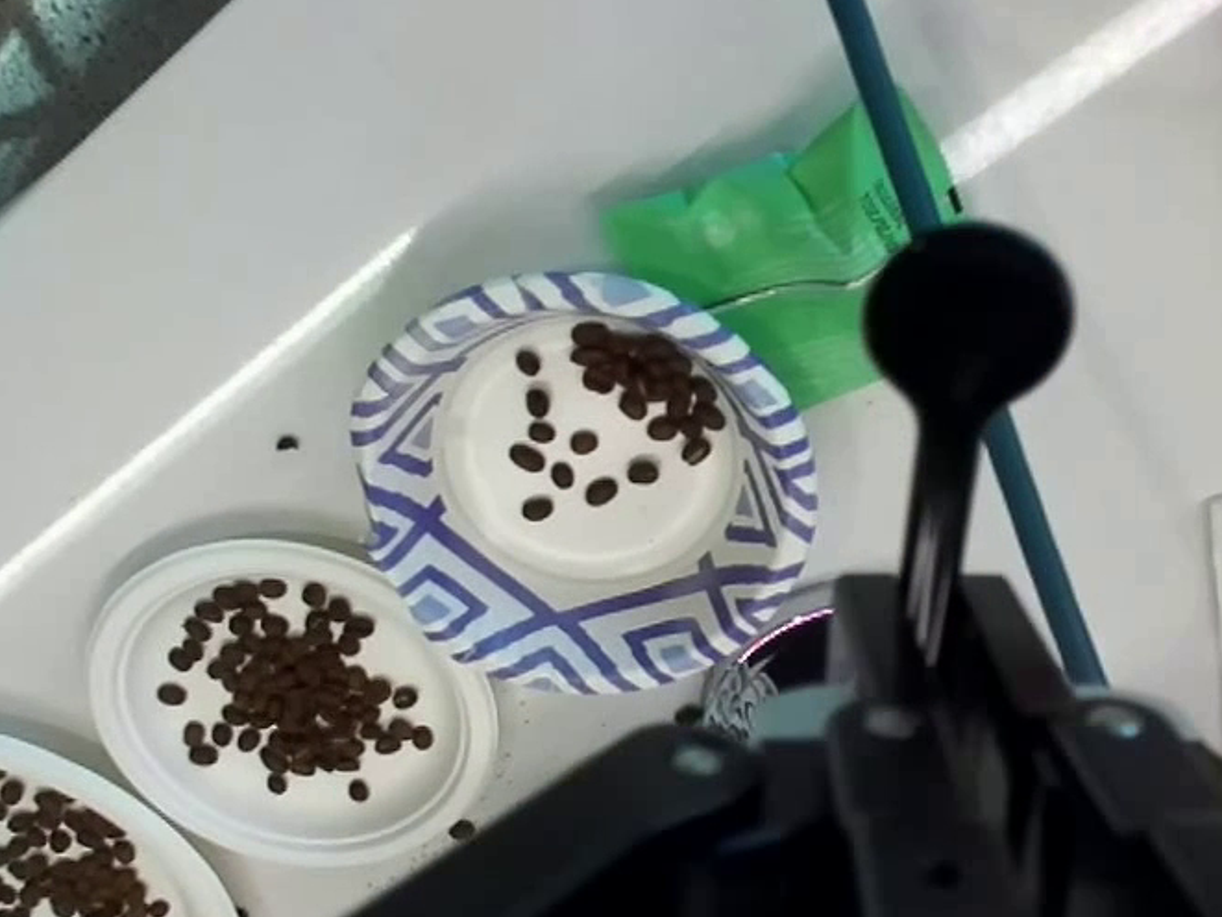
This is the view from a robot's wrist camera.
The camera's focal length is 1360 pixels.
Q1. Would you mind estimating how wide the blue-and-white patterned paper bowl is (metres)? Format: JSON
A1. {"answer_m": 0.140}

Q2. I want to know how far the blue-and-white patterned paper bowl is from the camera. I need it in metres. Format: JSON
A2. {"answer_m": 0.472}

